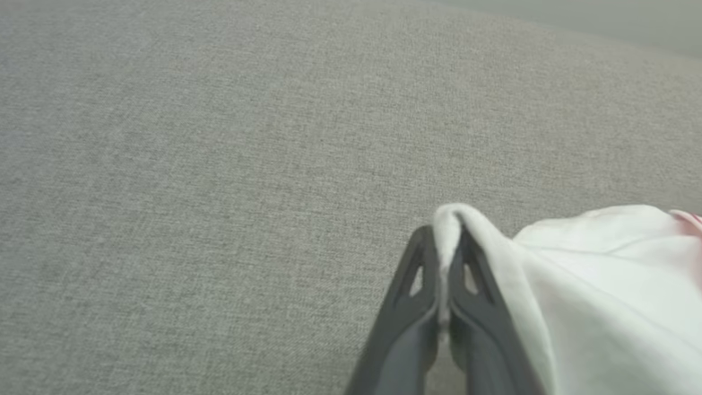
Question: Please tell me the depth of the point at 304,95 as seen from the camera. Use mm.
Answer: ~257 mm

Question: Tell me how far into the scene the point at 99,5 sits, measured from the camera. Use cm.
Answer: ~32.9 cm

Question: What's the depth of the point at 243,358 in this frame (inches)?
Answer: ~6.2 in

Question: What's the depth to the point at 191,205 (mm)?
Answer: ~201 mm

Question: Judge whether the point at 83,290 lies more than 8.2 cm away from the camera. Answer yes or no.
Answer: yes

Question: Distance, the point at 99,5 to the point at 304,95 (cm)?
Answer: ~17.8 cm

